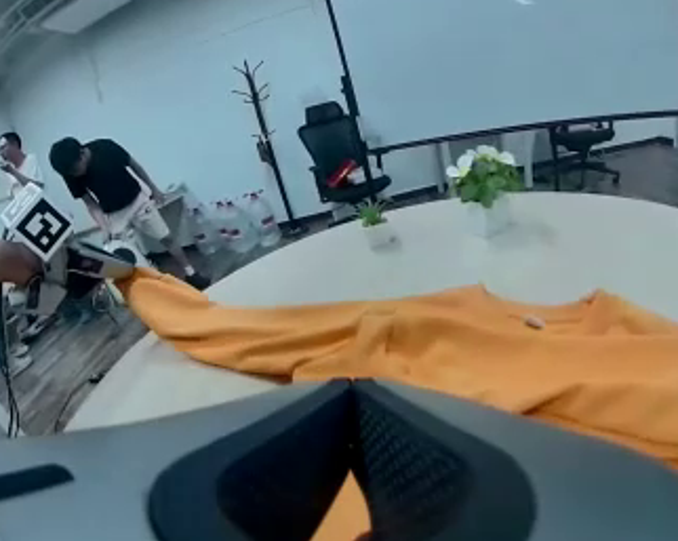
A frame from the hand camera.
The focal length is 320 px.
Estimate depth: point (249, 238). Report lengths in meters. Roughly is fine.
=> 3.16 meters
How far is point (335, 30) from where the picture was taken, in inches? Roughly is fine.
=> 40 inches
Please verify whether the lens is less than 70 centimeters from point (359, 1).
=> no
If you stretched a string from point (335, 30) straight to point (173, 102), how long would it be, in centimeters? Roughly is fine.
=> 265 centimeters
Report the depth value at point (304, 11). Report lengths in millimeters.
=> 2403 millimeters
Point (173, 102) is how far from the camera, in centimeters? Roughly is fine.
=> 284 centimeters
